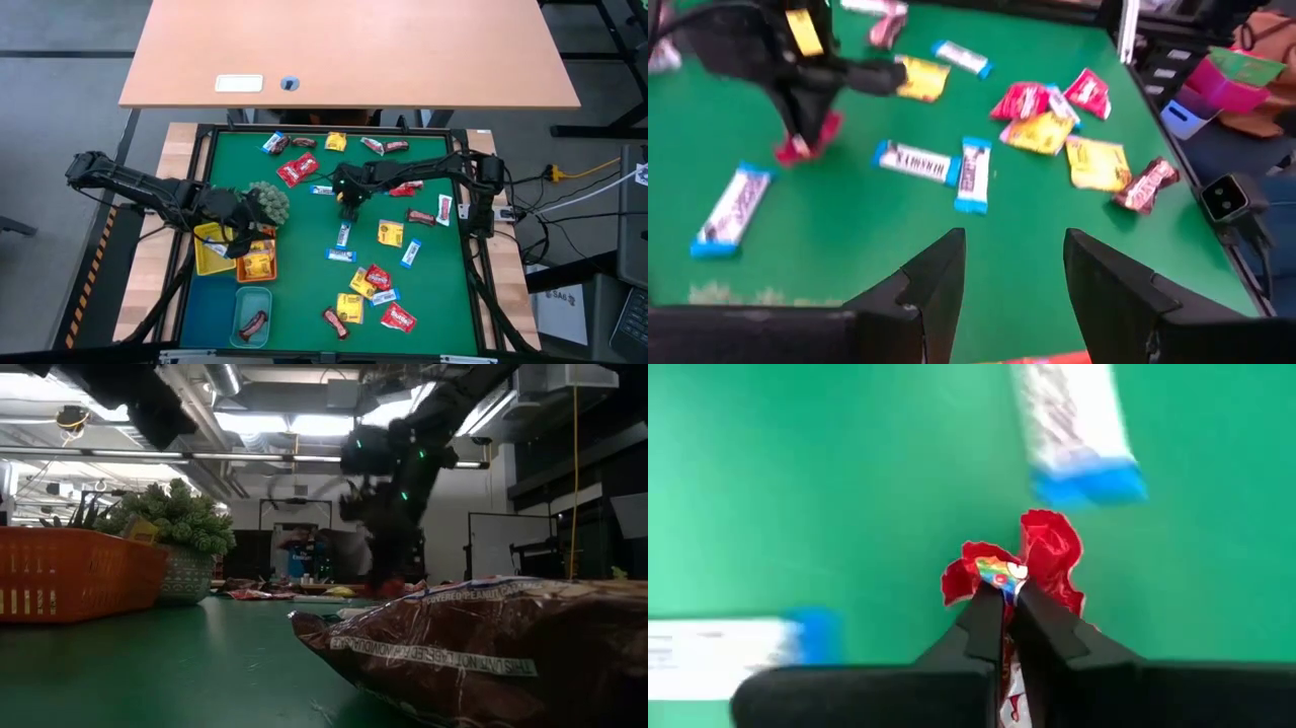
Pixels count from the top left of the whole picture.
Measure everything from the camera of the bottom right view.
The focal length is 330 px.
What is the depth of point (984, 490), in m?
0.121
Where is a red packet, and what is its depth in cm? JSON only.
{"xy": [1047, 556], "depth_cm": 10.7}
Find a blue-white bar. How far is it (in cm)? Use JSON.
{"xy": [1078, 455], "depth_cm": 11.5}
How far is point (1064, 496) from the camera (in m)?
0.118
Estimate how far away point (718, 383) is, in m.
0.125
